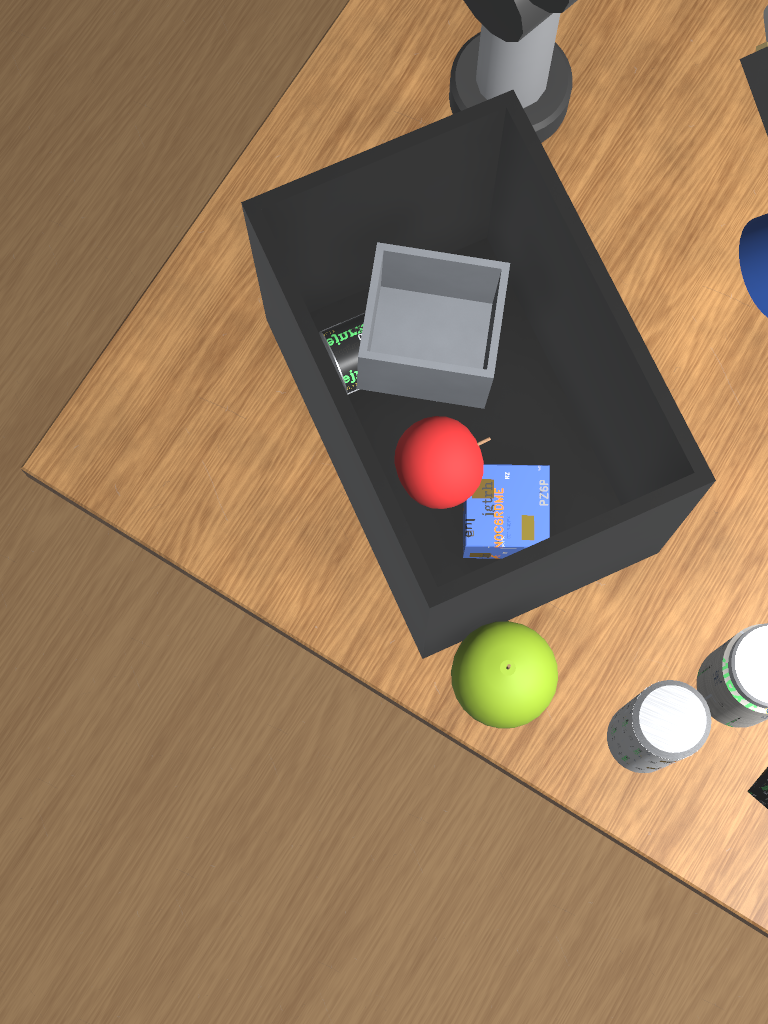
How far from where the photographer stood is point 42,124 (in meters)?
2.282

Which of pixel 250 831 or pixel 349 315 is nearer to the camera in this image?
pixel 349 315

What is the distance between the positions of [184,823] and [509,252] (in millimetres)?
1090

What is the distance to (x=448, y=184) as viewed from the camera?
113.5 centimetres

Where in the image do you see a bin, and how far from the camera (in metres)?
[432,325], 1.191 metres

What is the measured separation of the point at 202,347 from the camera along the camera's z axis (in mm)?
1249

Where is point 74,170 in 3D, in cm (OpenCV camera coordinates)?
(-44.7, -49.3, 226.5)

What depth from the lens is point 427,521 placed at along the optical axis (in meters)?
1.212

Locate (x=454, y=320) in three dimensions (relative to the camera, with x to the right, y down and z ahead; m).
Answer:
(0.054, -0.146, 1.192)

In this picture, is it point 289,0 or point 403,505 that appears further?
point 289,0

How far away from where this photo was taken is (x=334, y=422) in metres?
1.064

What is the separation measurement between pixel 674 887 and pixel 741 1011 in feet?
0.564

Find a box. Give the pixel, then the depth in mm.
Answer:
[507, 511], 1169 mm

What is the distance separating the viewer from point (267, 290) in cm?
113.2

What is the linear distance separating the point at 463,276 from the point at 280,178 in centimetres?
21.7

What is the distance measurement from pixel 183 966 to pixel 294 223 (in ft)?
4.013

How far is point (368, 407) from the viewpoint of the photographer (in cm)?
123.4

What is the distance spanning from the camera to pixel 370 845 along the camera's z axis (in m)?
2.039
